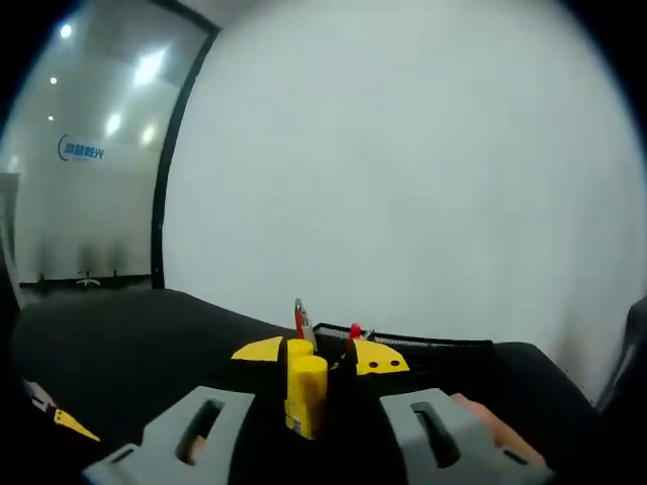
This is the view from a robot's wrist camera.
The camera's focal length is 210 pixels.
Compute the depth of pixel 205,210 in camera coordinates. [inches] It's about 24.0 in away.
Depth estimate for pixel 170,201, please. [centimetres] 71.3 cm.
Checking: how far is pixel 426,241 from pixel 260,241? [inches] Roughly 14.9 in.
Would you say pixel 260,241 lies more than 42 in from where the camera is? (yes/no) no
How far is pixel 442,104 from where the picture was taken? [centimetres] It's roughly 34.7 cm from the lens.
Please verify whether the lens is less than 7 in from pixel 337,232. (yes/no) no
